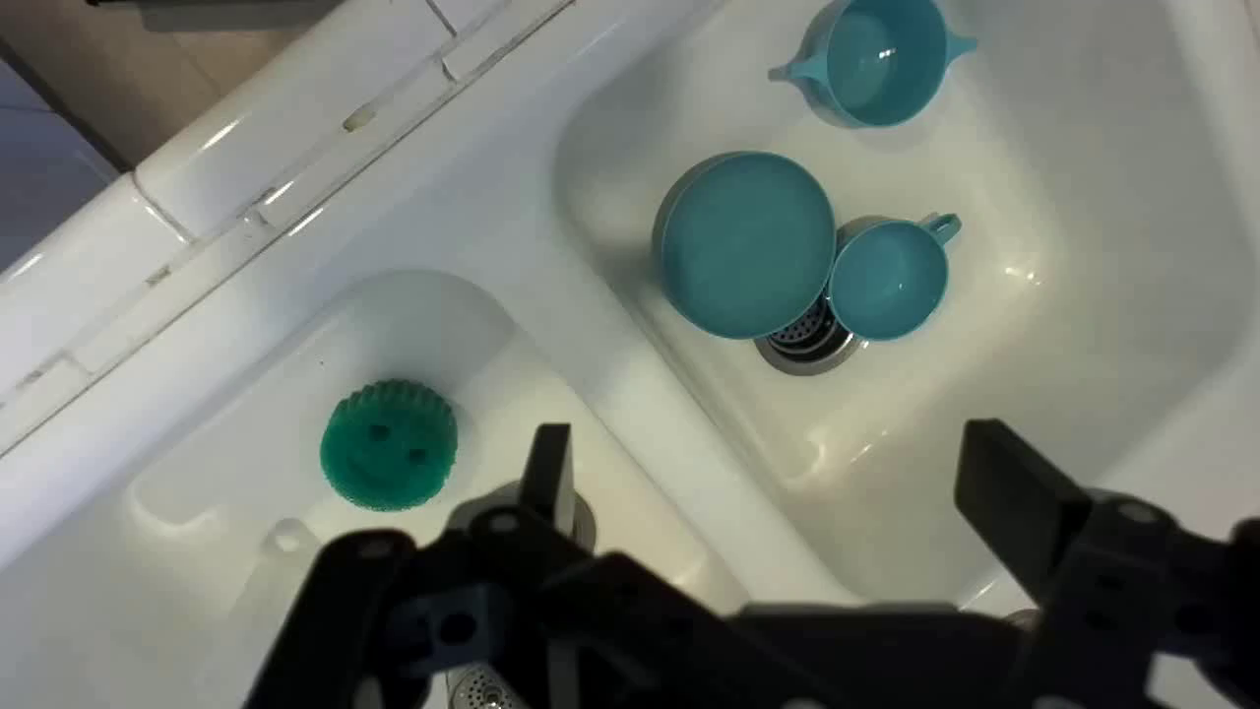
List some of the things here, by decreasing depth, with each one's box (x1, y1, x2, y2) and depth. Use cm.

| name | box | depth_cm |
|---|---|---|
| metal sink drain | [755, 294, 858, 376] | 64.3 |
| teal toy cup | [828, 214, 962, 341] | 62.0 |
| white double sink | [0, 0, 1260, 707] | 60.2 |
| teal bowl with handles | [653, 152, 837, 340] | 57.3 |
| teal toy cup | [771, 0, 976, 127] | 56.3 |
| green smiley sponge | [320, 380, 457, 511] | 54.8 |

